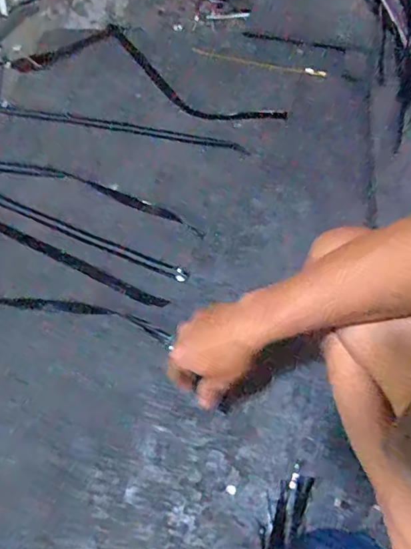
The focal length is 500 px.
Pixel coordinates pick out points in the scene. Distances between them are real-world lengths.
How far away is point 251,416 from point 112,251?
1.047 feet

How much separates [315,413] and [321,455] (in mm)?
51

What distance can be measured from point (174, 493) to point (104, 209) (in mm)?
423

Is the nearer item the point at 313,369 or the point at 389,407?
the point at 389,407

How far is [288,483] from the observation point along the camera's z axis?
0.648 m

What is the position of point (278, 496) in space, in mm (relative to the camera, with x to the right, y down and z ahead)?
(94, 271, 643)

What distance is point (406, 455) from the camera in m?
0.442

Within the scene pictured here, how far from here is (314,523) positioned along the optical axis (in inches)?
24.69

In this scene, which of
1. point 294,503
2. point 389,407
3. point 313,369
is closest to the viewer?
point 389,407

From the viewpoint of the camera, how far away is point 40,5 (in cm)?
105.6

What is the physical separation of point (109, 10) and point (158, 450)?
0.884m

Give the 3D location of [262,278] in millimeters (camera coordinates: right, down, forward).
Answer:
(88, 2, 740)

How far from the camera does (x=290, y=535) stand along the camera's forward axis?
0.625m

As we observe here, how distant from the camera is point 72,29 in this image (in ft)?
3.425

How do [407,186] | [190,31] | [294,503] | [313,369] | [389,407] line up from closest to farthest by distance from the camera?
[389,407]
[294,503]
[313,369]
[407,186]
[190,31]

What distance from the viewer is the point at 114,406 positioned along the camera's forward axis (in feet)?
2.271

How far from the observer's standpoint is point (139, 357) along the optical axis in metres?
0.713

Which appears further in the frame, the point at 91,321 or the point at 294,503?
the point at 91,321

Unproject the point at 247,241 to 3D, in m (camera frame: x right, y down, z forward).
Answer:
(0.068, -0.054, 0.760)

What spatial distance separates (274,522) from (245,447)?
90 mm

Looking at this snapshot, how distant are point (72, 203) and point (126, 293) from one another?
18.4 cm

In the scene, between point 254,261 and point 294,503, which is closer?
point 294,503

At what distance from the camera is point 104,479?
66.3cm
